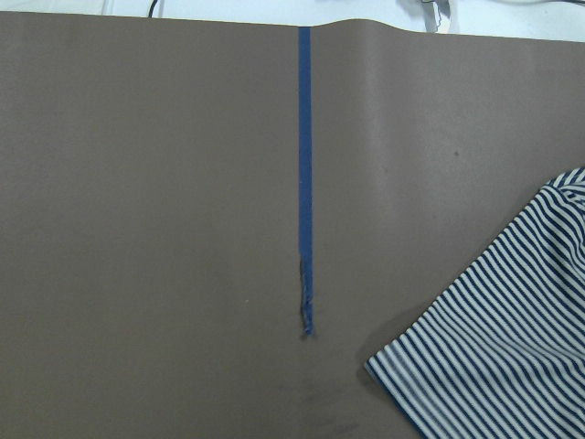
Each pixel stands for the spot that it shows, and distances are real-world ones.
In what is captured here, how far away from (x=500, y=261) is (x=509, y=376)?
7.9 cm

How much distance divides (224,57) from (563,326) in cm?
32.6

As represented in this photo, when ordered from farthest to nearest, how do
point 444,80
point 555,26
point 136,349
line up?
point 555,26
point 444,80
point 136,349

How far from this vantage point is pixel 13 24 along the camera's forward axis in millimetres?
342

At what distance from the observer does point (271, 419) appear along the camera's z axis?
0.267 meters

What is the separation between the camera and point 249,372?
274 millimetres

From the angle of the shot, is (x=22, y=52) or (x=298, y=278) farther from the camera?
(x=22, y=52)

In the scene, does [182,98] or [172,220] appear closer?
[172,220]

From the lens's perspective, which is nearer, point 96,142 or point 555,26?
point 96,142

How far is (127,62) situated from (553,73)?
0.359 meters

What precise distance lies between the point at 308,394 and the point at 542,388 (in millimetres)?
158

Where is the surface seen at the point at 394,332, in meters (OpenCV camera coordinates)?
(0.069, 0.075, 0.290)

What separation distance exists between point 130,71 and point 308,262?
207 mm

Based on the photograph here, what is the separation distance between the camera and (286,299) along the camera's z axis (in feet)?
0.954

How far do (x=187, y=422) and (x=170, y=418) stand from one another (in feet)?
0.036

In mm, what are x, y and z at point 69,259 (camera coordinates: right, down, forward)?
(-152, 25, 288)

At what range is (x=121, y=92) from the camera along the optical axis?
331mm

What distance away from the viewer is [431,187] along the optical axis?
32.5cm

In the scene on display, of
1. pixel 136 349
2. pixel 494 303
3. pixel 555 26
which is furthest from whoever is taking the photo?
pixel 555 26

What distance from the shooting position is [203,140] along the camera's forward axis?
0.323 meters

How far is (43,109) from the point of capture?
1.054 feet

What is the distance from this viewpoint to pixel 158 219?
0.301 meters

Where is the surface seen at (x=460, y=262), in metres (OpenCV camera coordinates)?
(0.122, 0.029, 0.309)
